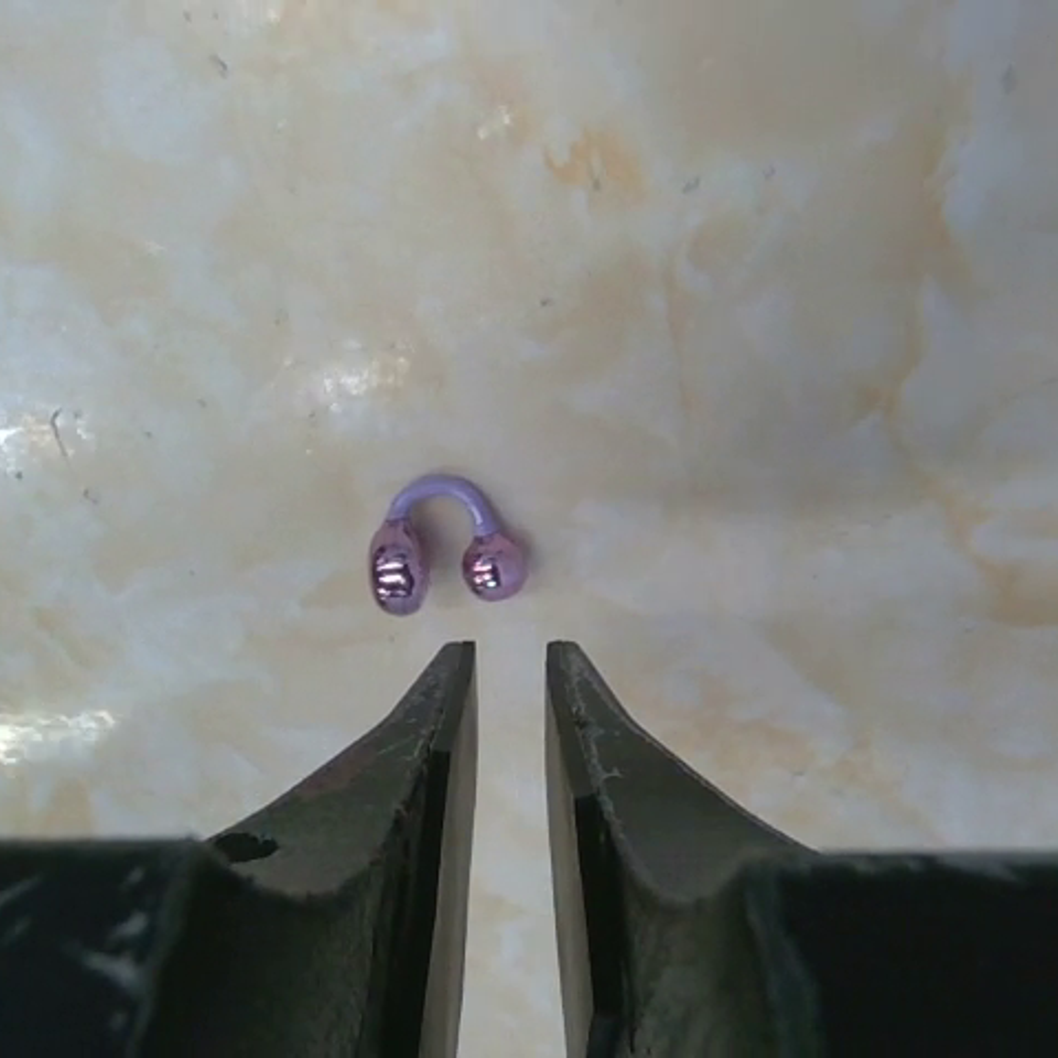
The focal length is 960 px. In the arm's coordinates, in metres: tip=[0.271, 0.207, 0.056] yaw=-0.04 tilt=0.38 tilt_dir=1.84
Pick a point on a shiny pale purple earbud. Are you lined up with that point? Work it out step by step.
Shiny pale purple earbud: pixel (395, 552)
Spot straight below the gripper: (541, 531)
Gap right in the picture ≈ -0.027 m
Gap up in the picture ≈ -0.002 m
Picture right, in the arm's axes = (cos(yaw), sin(yaw)) = (cos(-0.04), sin(-0.04)) = (0.999, -0.040)
Picture up, in the arm's axes = (-sin(yaw), cos(yaw)) = (0.040, 0.999)
Move = gap right · picture right + gap up · picture up = -0.027 · (0.999, -0.040) + (-0.002) · (0.040, 0.999) = (-0.027, -0.001) m
Target = tip + move = (0.271, 0.207) + (-0.027, -0.001) = (0.244, 0.206) m
Length of the move = √((-0.027)² + (-0.001)²) = 0.027 m
Lined up (within 0.02 m)? 0.027 ≥ 0.02, so no
